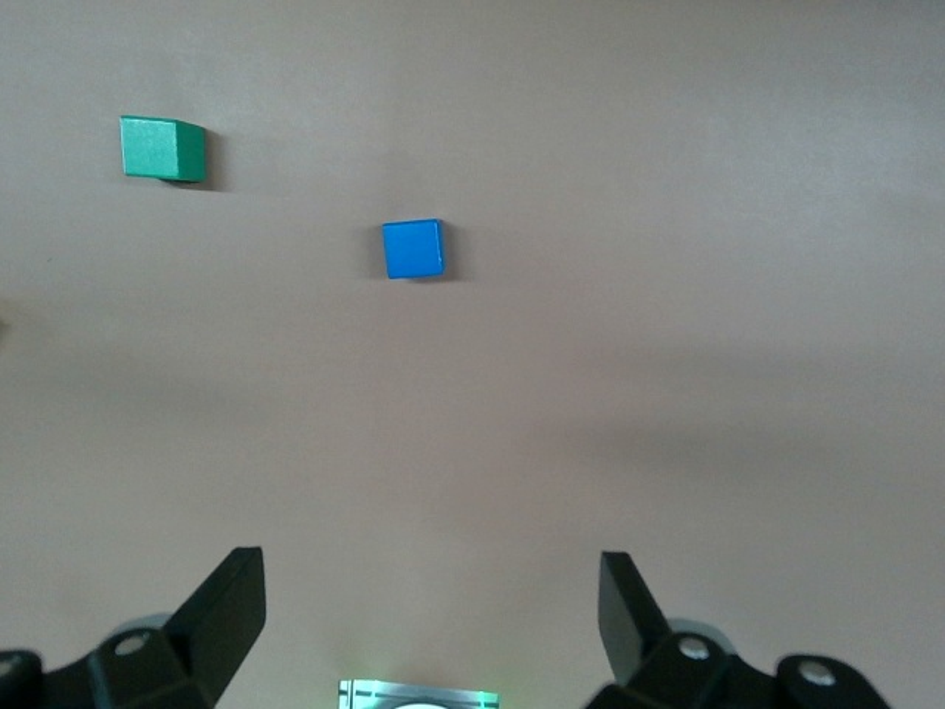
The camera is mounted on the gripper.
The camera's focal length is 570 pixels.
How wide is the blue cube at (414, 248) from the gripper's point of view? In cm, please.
5.1
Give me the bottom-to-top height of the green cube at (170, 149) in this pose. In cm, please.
5.2
